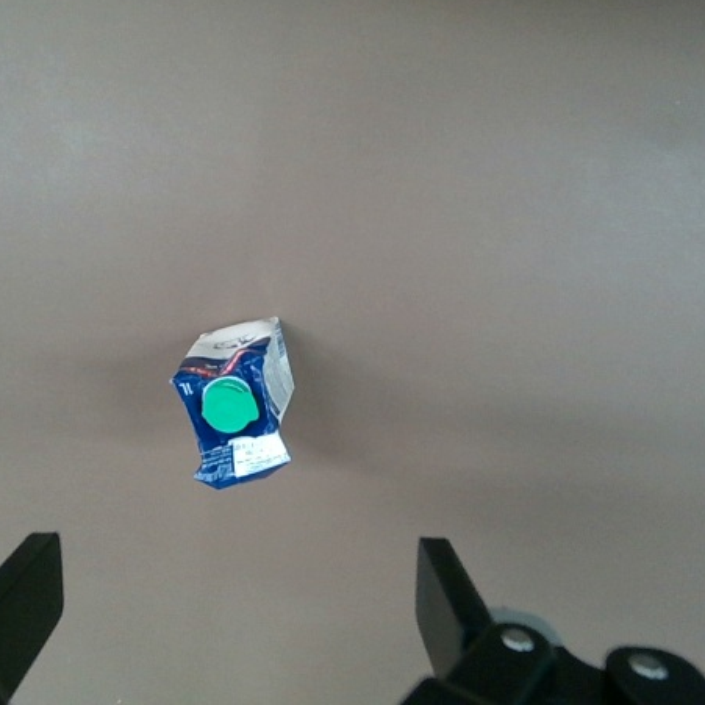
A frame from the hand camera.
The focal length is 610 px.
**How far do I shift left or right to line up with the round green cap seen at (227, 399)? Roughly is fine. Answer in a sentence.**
Laterally, the round green cap seen at (227, 399) lies away from the gripper tips by 2cm left.

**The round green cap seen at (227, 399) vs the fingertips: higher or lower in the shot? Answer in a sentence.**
The round green cap seen at (227, 399) is higher in the shot.

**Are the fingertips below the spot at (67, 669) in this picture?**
No.

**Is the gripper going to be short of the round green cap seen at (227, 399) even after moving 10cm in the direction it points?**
Yes

